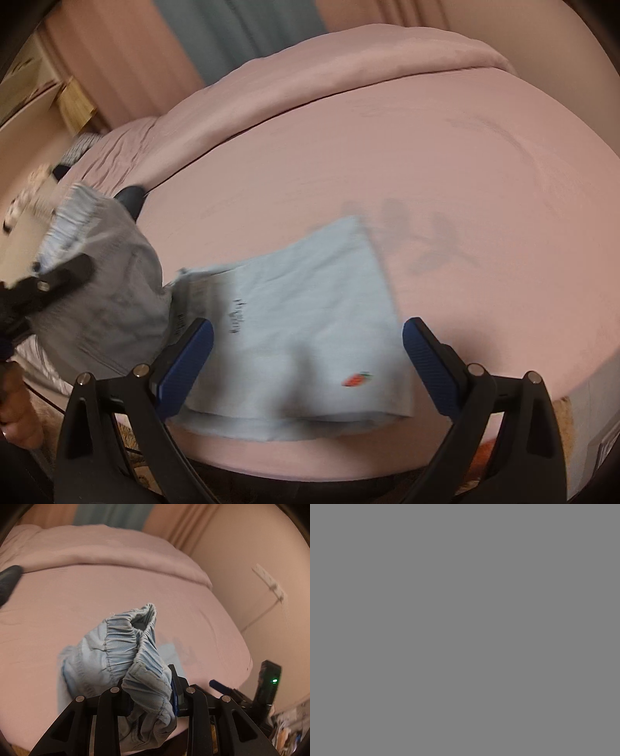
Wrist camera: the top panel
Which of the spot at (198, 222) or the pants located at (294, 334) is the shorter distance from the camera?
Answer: pants located at (294, 334)
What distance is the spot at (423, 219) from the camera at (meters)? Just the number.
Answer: 0.223
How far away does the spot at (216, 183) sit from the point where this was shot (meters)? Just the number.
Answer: 0.463
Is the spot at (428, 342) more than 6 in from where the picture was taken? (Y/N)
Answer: N
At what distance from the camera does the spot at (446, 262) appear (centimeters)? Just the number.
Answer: 19.0
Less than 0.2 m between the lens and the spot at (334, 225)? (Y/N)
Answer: N
